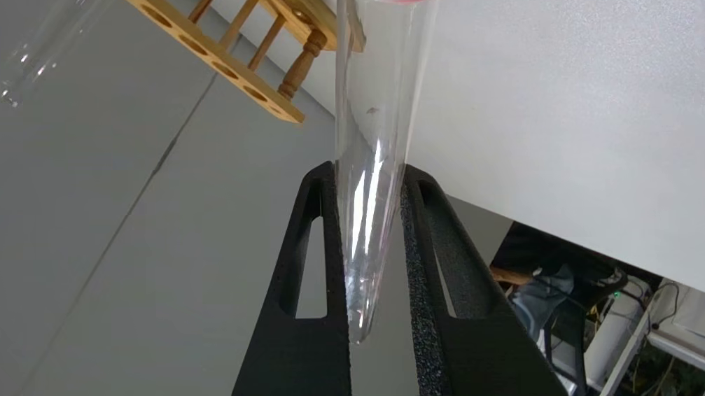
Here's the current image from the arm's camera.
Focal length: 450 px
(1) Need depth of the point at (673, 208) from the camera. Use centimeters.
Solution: Its depth is about 34.8 cm.
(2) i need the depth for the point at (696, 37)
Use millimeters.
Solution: Its depth is about 194 mm.
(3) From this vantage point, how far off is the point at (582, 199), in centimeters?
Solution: Its depth is about 43.1 cm.
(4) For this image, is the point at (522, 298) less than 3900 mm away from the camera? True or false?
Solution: true
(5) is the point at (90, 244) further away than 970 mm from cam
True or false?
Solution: false
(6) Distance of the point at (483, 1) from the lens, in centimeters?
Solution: Maybe 24.5 cm.
